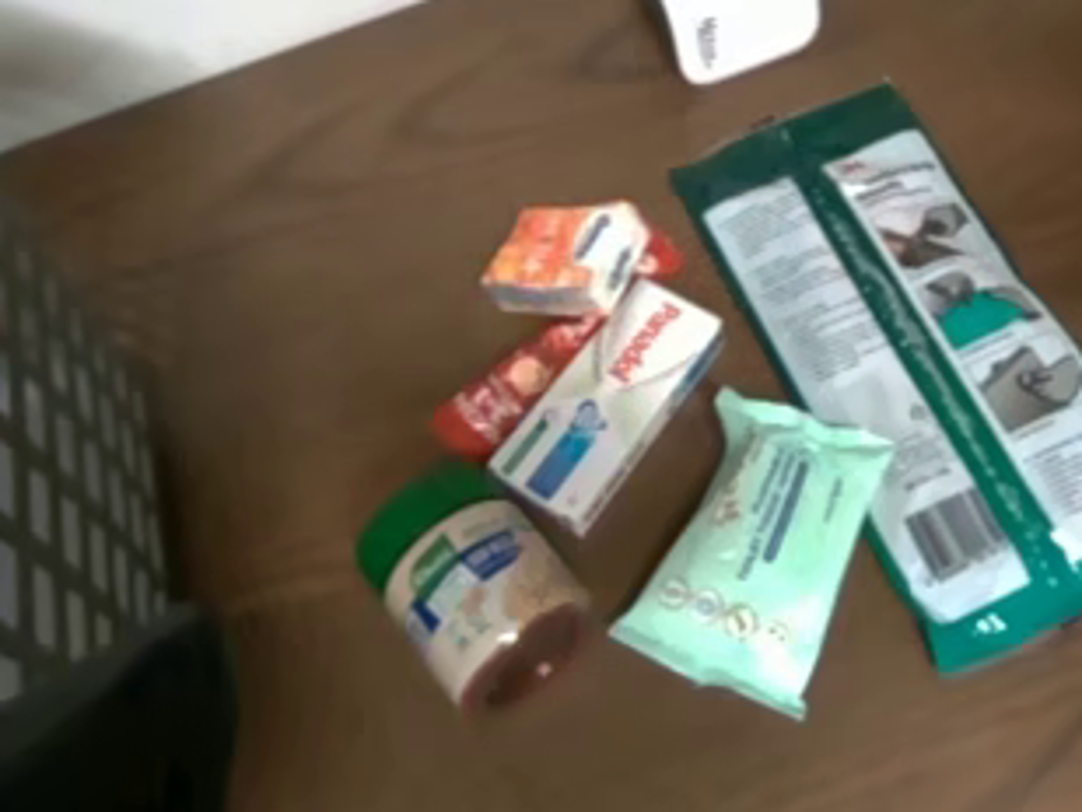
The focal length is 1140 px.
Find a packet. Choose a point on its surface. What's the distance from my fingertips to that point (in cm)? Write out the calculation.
Where the fingertips would meet: pixel (685, 669), depth ~ 9.5 cm
Packet: pixel (730, 617), depth ~ 47.5 cm
Forward = object depth - fingertip depth = 47.5 - 9.5 = 38.0 cm
Right of the fingertips ~ 1.5 cm
Down from the fingertips ~ 11.3 cm
Total distance = sqrt(forward**2 + right**2 + down**2) = sqrt(38.0**2 + 1.5**2 + 11.3**2) = 39.7 cm
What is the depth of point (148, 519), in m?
0.490
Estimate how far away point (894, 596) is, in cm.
49.8
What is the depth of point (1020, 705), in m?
0.469
